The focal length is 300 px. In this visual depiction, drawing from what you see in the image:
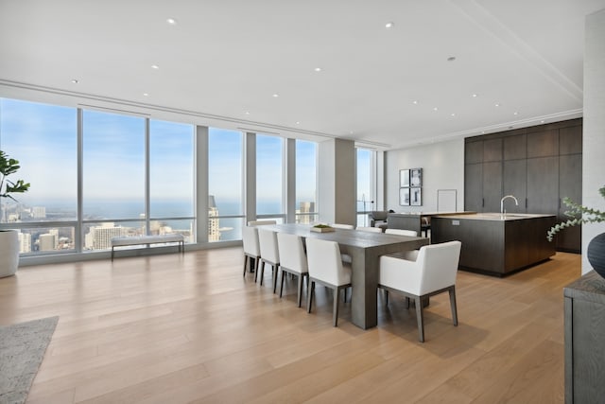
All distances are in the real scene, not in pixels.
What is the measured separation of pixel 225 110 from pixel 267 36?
9.68ft

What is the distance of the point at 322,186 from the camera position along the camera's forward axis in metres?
8.97

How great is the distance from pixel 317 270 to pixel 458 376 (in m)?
1.48

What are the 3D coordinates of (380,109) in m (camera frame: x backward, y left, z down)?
(-5.89, -1.54, -1.83)

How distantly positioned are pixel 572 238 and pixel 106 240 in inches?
389

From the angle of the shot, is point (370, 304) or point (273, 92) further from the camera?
point (273, 92)

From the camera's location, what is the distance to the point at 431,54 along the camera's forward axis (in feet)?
11.8

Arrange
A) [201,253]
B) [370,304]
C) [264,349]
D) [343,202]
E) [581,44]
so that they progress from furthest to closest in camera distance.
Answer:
[343,202]
[201,253]
[581,44]
[370,304]
[264,349]

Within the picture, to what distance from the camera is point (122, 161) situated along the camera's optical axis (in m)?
6.36

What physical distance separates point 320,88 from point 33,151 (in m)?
5.43

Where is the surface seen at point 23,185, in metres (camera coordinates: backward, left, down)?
(-4.86, 4.56, -0.26)

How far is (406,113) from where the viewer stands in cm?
615

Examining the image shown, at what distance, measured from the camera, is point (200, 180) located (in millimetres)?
7254

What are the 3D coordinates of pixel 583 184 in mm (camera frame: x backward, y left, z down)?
(-2805, -2649, -160)

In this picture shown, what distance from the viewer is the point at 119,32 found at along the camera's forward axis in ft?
10.2

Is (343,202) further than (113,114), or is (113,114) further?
(343,202)

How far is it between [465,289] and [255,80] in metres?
4.11

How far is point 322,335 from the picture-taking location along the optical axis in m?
2.63

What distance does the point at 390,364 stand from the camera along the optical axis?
2.15 m

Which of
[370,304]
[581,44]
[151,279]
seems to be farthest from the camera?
[151,279]

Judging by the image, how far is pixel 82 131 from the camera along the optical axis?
19.5 ft

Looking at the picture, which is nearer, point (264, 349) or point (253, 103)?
point (264, 349)

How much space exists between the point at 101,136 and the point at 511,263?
25.9 ft
